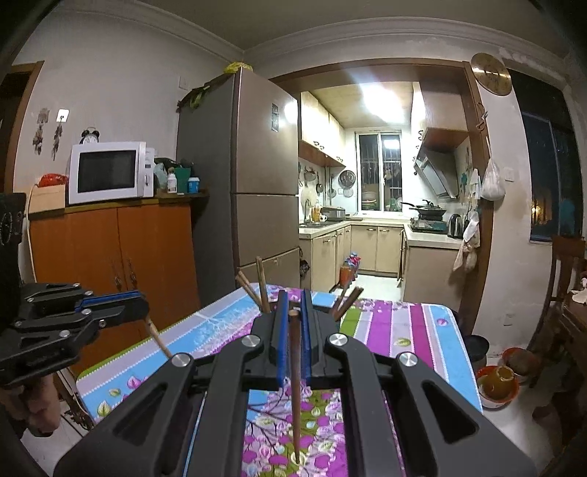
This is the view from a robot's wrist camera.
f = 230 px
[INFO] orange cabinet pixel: x=110, y=257
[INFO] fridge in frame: True
